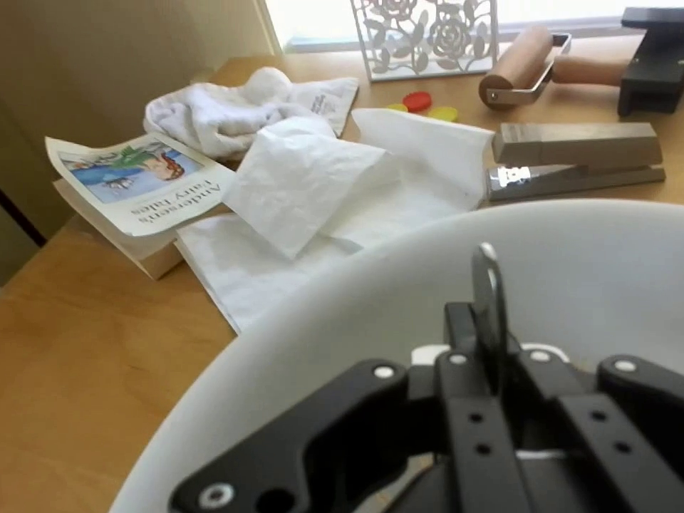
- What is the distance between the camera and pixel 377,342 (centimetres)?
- 19.4 centimetres.
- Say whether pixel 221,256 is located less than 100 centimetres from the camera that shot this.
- Yes.
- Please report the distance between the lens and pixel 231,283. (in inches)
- 17.4 inches.
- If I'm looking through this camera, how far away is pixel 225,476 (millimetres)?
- 87 millimetres.
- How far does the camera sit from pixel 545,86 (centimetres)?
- 52.5 centimetres.
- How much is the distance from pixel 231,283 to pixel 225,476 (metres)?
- 0.361 metres.
